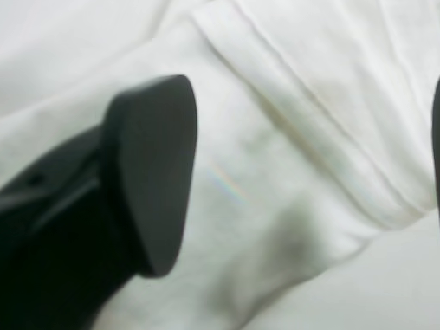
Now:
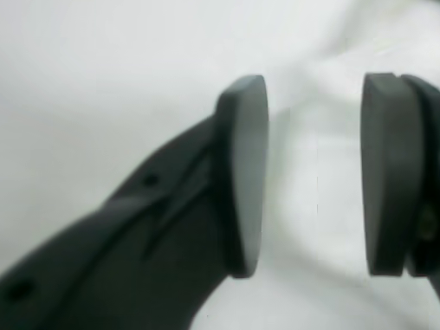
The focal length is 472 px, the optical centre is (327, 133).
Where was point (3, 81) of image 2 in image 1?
out of view
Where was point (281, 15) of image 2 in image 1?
out of view
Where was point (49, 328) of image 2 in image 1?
on the gripper
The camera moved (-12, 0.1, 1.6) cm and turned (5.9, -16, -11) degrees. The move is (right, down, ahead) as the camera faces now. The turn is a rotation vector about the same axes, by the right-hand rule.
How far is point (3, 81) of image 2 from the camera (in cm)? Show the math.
Same point in image 1: out of view, so can't triangulate
Depth ≈ 28.7 cm
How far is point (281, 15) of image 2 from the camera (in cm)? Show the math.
Same point in image 1: out of view, so can't triangulate
Depth ≈ 24.0 cm
